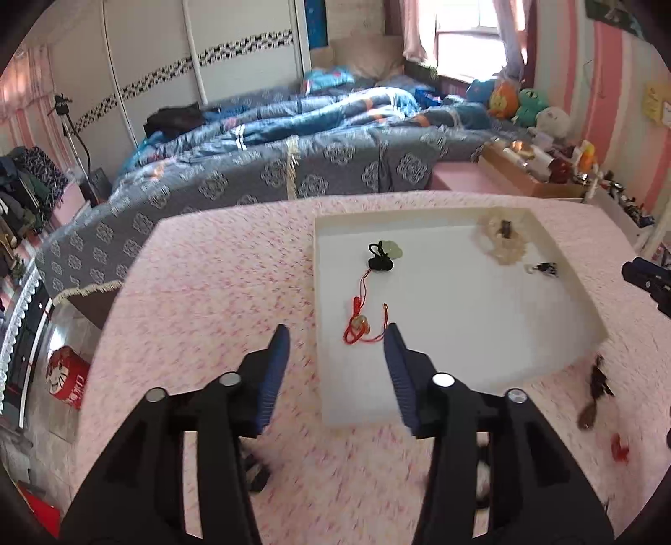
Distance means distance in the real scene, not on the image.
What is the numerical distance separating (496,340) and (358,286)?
0.530ft

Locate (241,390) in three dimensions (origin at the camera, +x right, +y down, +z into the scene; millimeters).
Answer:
(-30, 40, 74)

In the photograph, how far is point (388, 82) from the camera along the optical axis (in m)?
1.718

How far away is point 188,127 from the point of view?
1521 mm

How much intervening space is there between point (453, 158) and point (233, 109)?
193.8cm

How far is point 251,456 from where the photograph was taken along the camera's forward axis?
0.165m

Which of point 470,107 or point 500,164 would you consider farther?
point 470,107

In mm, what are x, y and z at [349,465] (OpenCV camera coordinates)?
(12, 157, 162)

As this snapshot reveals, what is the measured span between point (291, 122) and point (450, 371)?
4.080ft

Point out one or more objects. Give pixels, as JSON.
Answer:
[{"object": "red-cord pendant", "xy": [359, 324]}]

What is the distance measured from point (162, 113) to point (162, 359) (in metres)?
2.275

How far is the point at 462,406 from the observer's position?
6.1 centimetres

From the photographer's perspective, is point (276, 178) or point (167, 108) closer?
point (276, 178)

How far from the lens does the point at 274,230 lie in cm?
35.9

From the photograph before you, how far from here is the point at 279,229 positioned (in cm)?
36.0

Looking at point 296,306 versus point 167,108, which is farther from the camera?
point 167,108

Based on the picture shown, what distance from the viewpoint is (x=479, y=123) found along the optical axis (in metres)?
0.808

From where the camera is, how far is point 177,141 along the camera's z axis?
1250mm
